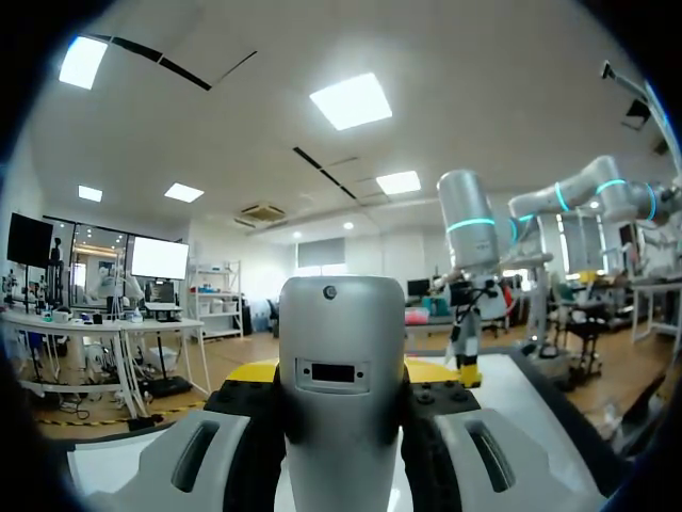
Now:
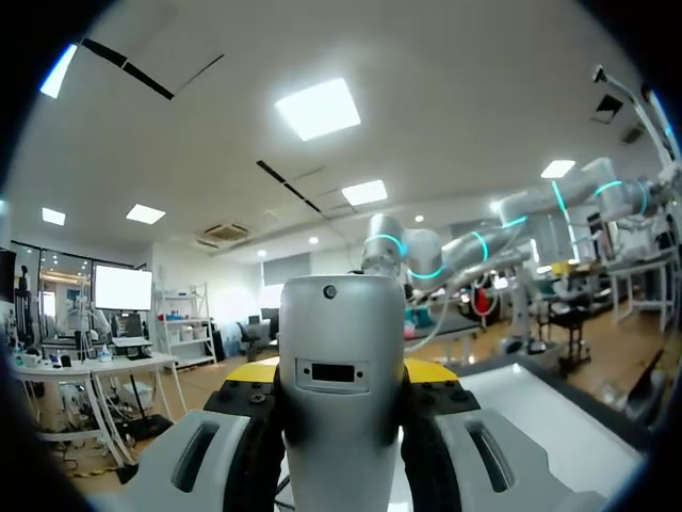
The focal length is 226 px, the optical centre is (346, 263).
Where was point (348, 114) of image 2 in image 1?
[380, 107]
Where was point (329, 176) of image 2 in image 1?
[364, 165]
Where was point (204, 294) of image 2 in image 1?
[237, 271]
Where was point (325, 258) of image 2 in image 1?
[359, 244]
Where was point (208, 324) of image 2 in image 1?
[238, 299]
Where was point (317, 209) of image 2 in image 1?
[352, 196]
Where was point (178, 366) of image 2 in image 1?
[205, 336]
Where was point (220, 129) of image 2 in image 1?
[257, 118]
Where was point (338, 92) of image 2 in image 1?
[369, 85]
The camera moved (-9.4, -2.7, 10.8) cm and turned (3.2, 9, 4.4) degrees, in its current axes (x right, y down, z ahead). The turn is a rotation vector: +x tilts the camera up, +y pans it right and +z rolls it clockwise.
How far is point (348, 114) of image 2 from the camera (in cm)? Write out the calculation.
In image 1: (380, 107)
Lens distortion: too large to triangulate
Estimated depth ≈ 166.9 cm
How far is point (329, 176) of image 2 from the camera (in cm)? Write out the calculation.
In image 1: (364, 165)
Lens distortion: too large to triangulate
Estimated depth ≈ 278.5 cm
